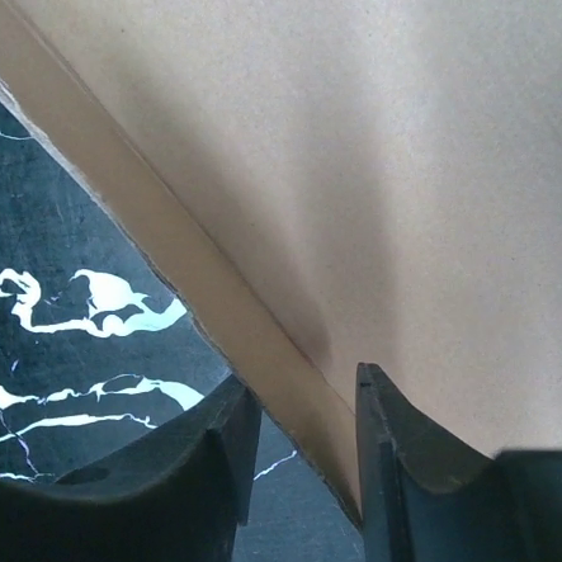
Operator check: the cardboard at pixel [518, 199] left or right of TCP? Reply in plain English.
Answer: The cardboard at pixel [518, 199]? right.
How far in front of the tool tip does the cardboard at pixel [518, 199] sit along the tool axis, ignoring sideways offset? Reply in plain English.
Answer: Looks like 4.7 centimeters.
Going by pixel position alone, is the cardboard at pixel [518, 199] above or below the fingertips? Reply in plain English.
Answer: The cardboard at pixel [518, 199] appears above the fingertips in the picture.
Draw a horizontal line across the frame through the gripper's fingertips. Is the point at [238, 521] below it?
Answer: Yes.
